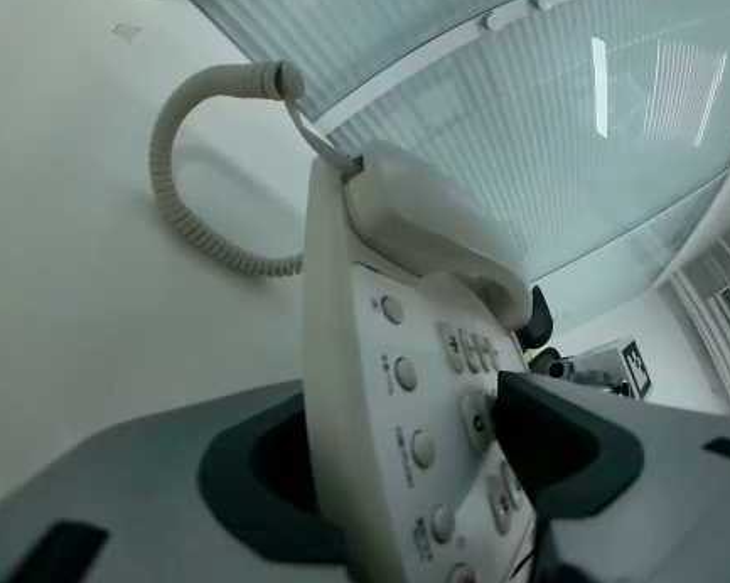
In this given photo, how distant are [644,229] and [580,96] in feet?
3.40

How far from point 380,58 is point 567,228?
0.84 meters

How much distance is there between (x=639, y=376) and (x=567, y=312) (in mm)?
2051

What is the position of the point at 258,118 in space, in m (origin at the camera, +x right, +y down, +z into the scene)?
(-0.134, -0.194, 0.258)

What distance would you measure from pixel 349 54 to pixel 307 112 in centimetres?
11.8

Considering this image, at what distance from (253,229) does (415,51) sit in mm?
346

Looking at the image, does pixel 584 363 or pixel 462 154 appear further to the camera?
pixel 462 154

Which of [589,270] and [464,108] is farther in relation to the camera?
[589,270]

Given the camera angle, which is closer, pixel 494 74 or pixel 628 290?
pixel 494 74

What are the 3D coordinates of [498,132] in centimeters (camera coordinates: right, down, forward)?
(26.7, -33.6, 41.8)

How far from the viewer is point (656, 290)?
1897 millimetres

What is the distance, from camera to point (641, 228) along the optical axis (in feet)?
2.43

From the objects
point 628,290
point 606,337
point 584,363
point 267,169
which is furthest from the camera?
point 606,337

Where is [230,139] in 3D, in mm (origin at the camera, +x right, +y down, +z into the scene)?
(-135, -138, 214)

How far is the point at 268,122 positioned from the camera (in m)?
0.27

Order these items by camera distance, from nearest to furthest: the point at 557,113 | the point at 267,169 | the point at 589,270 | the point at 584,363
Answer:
1. the point at 584,363
2. the point at 267,169
3. the point at 557,113
4. the point at 589,270

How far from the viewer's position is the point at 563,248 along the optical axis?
0.83 m

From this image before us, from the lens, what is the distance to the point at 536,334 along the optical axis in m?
0.94

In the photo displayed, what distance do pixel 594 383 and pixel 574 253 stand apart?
3.399ft

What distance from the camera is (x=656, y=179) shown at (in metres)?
0.49

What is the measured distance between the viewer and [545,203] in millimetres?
603

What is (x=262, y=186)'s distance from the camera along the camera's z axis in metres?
0.23

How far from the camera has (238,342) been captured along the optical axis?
15.8 cm
